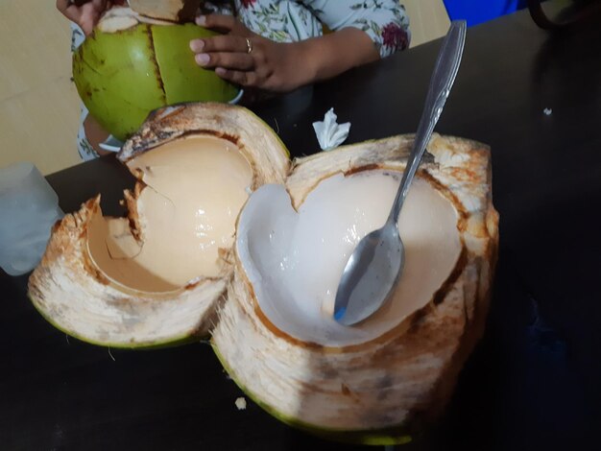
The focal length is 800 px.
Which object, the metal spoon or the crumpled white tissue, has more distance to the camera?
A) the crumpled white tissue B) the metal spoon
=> A
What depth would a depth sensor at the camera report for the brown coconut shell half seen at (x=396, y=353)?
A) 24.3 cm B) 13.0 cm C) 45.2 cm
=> C
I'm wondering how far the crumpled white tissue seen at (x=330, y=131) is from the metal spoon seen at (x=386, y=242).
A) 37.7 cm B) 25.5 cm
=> B
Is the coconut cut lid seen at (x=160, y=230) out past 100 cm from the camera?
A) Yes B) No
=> B
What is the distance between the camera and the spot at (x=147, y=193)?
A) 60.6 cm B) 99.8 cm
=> A
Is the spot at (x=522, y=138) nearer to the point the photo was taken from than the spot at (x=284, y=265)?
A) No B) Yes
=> A
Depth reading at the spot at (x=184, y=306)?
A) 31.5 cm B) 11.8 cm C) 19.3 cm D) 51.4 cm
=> D
